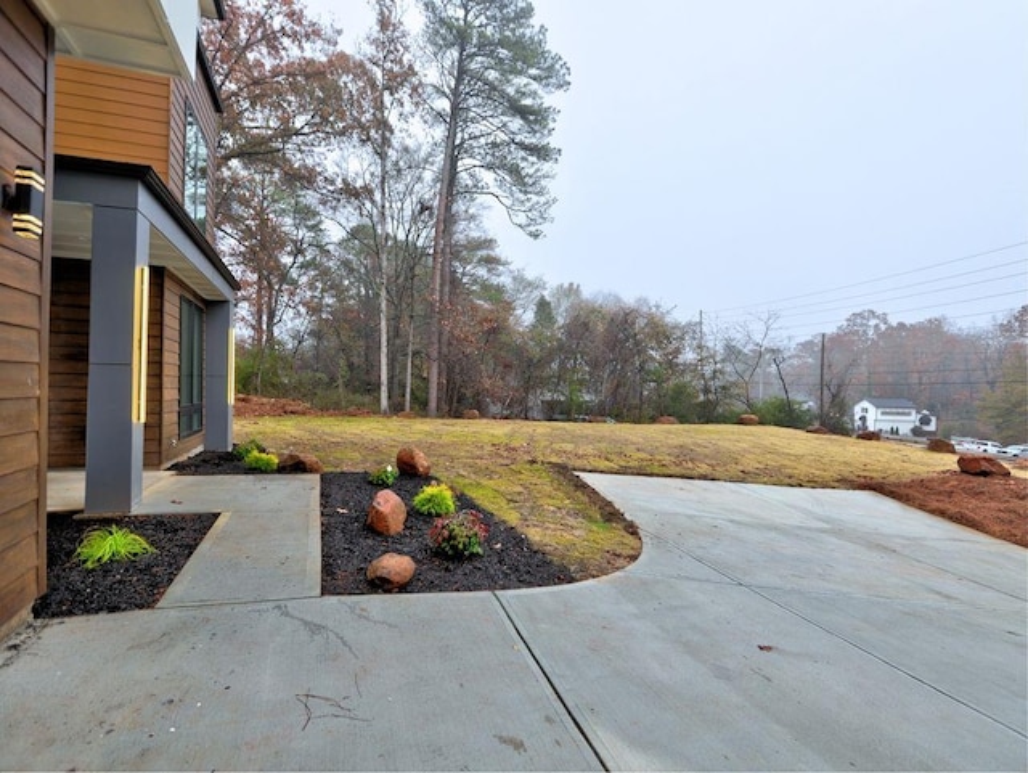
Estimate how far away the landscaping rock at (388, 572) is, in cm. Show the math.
Edge pixels: (366, 572), (416, 572)
Real size ≈ 29.9 cm
Size in the image = 416 − 366 = 50 px
Focal length ≈ 510 px
Depth = focal length × real size / size in the image = 510 × 29.9 / 50 = 305.0 cm
